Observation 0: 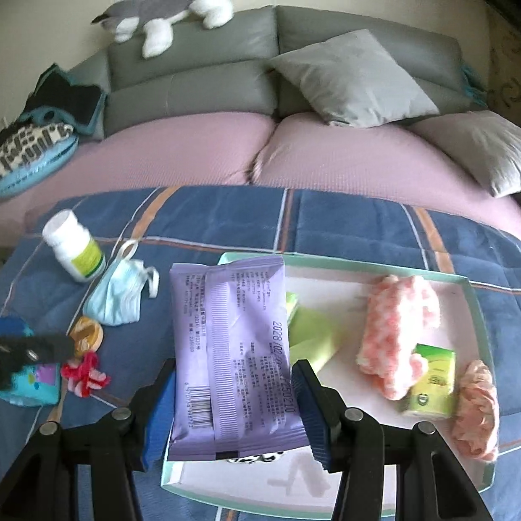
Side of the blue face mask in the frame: left.
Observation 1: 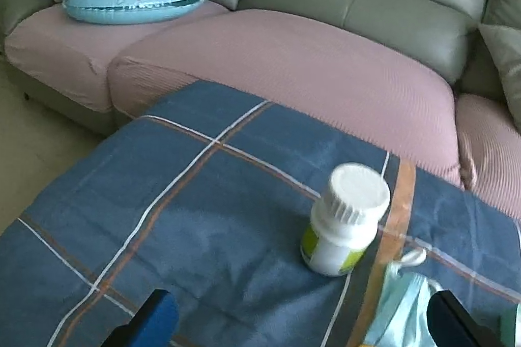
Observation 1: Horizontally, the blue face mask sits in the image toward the right.
